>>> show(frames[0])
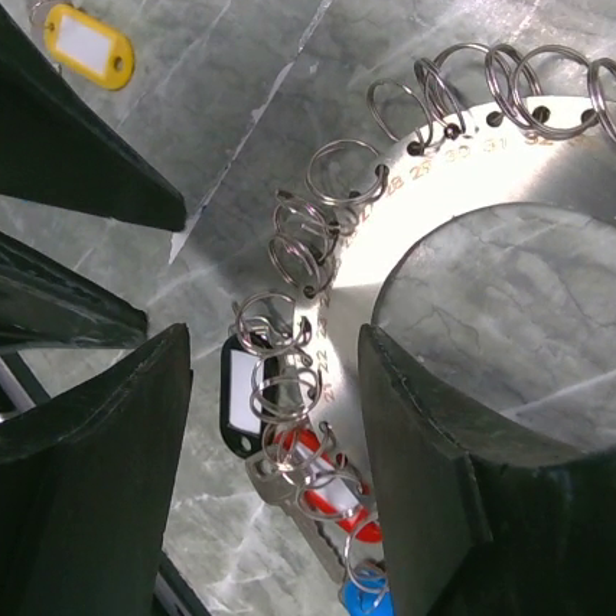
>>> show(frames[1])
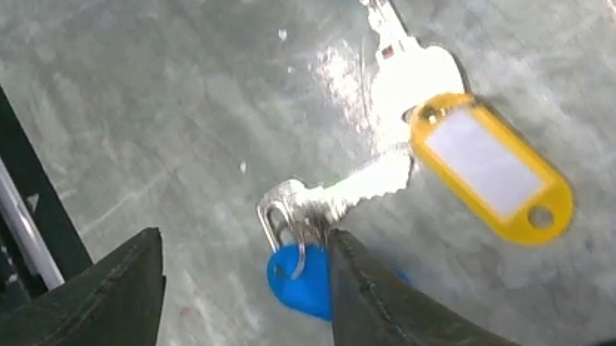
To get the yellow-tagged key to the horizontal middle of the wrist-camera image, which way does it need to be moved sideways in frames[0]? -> right
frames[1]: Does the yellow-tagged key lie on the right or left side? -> right
